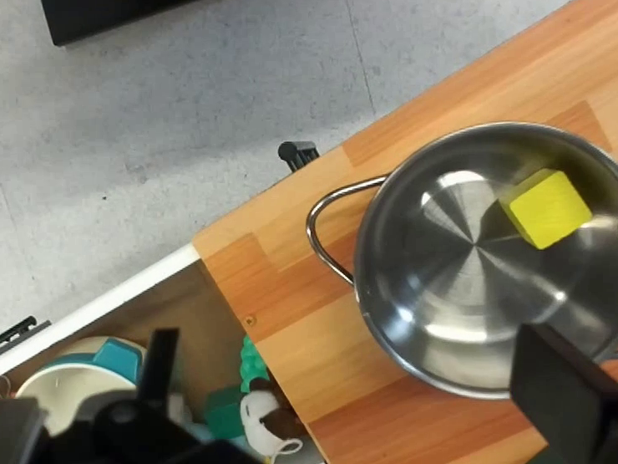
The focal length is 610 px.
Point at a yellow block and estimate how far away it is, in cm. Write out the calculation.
Location: (548, 209)
Opposite edges: (526, 181), (565, 236)
Size in the image = √((565 − 526)² + (236 − 181)²) = 67 px
Actual size ≈ 3.5 cm
Depth = focal length × actual size ÷ size in the image = 610 × 3.5 ÷ 67 = 31.9 cm
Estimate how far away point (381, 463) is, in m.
0.401
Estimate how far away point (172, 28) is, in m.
0.929
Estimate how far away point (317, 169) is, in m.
0.361
